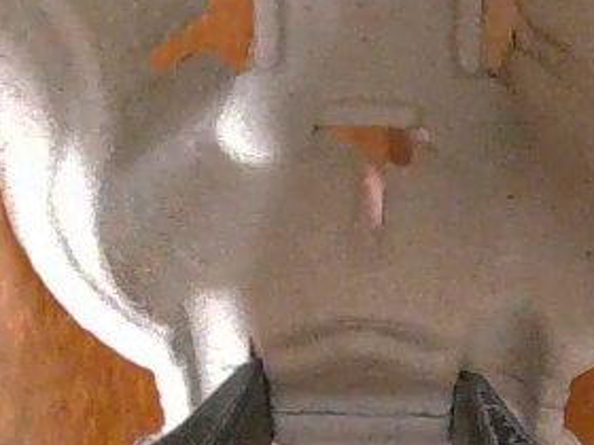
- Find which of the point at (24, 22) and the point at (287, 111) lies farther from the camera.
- My answer is the point at (287, 111).
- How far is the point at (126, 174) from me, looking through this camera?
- Looks like 5.2 in.
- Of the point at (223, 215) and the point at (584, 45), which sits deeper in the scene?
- I think the point at (223, 215).
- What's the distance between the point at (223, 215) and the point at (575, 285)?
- ~2.4 in
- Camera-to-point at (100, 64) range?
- It's about 4.7 in away.
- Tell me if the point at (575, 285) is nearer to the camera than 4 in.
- No
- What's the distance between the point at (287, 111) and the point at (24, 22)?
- Approximately 2.1 in.
